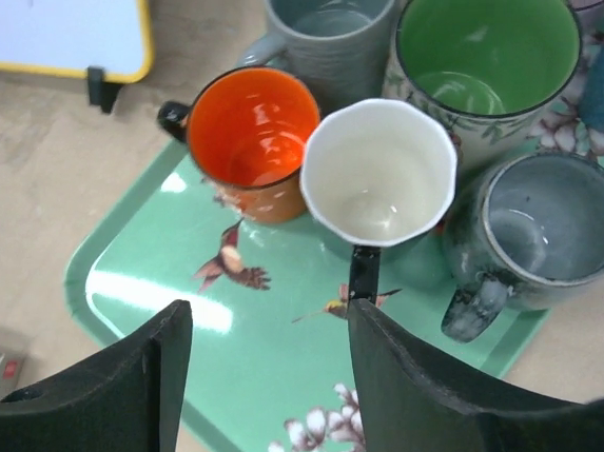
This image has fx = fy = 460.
(1) Turning the picture a quarter turn clockwise, is the orange mug at (246,125) then below or above the white ceramic mug at (380,152)?
Solution: above
(2) If motion from the white ceramic mug at (380,152)'s position to the orange mug at (246,125)'s position continued one more equal step, would it end up to the left or right of the orange mug at (246,125)?
Solution: left
